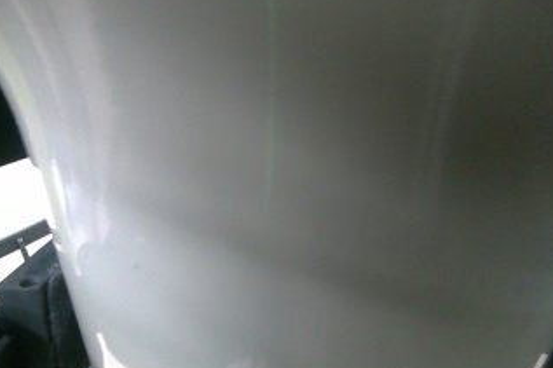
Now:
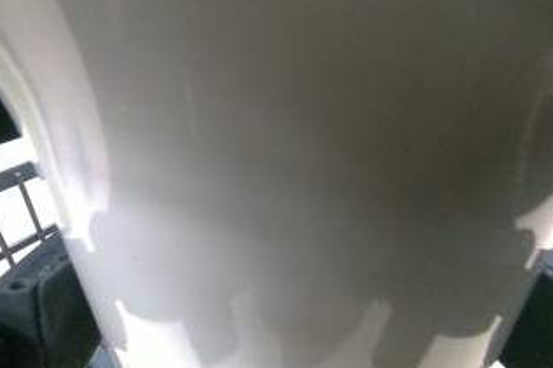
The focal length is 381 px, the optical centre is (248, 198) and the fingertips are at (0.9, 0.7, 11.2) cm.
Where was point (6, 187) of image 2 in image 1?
[8, 252]
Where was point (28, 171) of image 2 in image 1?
[30, 235]
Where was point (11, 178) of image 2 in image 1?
[13, 244]
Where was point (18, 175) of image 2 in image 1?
[20, 240]
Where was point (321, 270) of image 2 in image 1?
out of view
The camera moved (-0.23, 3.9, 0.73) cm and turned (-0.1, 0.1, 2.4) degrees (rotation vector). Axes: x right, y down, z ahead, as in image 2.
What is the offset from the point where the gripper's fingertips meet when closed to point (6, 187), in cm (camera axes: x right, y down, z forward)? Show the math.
In image 1: (8, 252)
Lens distortion: small
With the camera's turn undone = (8, 252) rotated by (0.1, -0.1, -2.4) degrees = (10, 261)
Shift in y = 261 - 187 = 74 px
Pixels from centre = 261 - 198 = 63 px
Depth = (focal length × move down - pixels from centre × move ahead) / shift = (381 × 3.9 - 63 × 0.73) / 74 = (1485.9 - 45.99) / 74 = 1439.91 / 74 = 19.5 cm
Right of the camera ≈ -12.6 cm
Down from the camera ≈ -0.6 cm
Offset = (right, down, depth) - fingertips = (-12.6, -0.6, 19.5) - (0.9, 0.7, 11.2) = (-13.5, -1.3, 8.3) cm
Is that point where the fingertips would close? no
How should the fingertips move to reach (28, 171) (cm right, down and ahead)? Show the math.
In image 1: (30, 235)
Lens distortion: small
With the camera's turn undone = (30, 235) rotated by (0.1, -0.1, -2.4) degrees = (31, 243)
Shift in y = 243 - 171 = 72 px
Pixels from centre = 243 - 198 = 45 px
Depth = (focal length × move down - pixels from centre × move ahead) / shift = (381 × 3.9 - 45 × 0.73) / 72 = (1485.9 - 32.85) / 72 = 1453.05 / 72 = 20.2 cm
Right of the camera = (x - centre x) × depth / focal length = (28 - 248) × 20.2 / 381 = -11.7 cm
Down from the camera = (y - centre y) × depth / focal length = (171 - 198) × 20.2 / 381 = -1.4 cm
Offset = (right, down, depth) - fingertips = (-11.7, -1.4, 20.2) - (0.9, 0.7, 11.2) = (-12.6, -2.1, 9.0) cm
Is that point where the fingertips would close? no
